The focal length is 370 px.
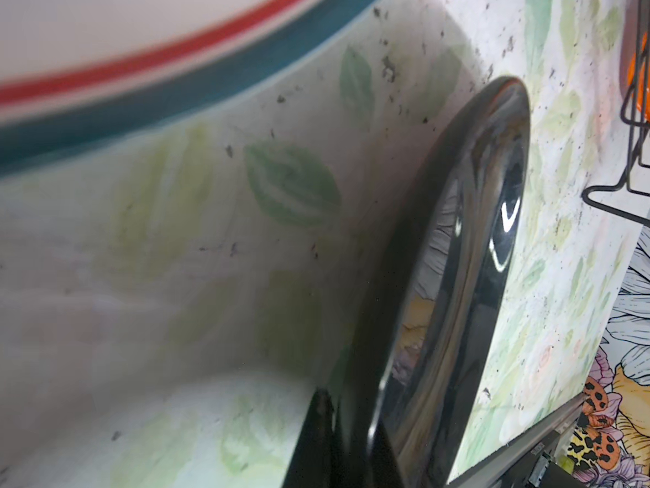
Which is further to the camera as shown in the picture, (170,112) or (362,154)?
(362,154)

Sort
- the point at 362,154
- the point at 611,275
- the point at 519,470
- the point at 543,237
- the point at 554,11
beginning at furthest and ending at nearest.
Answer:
the point at 611,275 → the point at 519,470 → the point at 543,237 → the point at 554,11 → the point at 362,154

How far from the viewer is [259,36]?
0.079 metres

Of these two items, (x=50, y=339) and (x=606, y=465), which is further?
(x=606, y=465)

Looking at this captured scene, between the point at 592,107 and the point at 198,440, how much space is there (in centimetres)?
29.7

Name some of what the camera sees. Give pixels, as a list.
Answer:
- black plate (459, 254)

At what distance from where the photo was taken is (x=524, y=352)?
1.024 feet

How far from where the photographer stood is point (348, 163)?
0.111 metres

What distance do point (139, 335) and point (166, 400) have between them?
0.067ft

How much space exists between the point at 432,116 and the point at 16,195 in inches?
4.63

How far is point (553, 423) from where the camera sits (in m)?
0.490

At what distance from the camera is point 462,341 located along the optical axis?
0.591ft

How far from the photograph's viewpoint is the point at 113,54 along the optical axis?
6.3 centimetres

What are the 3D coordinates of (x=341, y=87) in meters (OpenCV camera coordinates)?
(0.005, -0.041, 0.099)

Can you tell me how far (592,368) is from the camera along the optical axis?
68.8cm

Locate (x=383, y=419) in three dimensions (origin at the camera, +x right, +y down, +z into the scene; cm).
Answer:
(1.3, 3.4, 8.3)

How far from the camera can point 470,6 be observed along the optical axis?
0.124 metres

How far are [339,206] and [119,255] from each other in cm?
6.0
